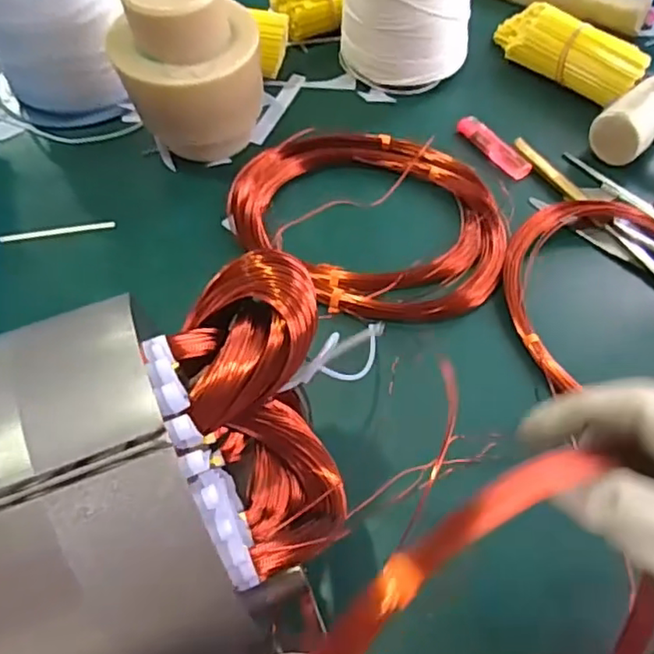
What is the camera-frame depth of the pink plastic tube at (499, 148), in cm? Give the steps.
Edges: (460, 119), (527, 177)
Actual size parallel to the image plane ≈ 7.8 cm
Size in the image = √((527 − 460)² + (177 − 119)²) = 89 px
Focal length ≈ 610 px
Depth = focal length × actual size ÷ size in the image = 610 × 7.8 ÷ 89 = 53.5 cm
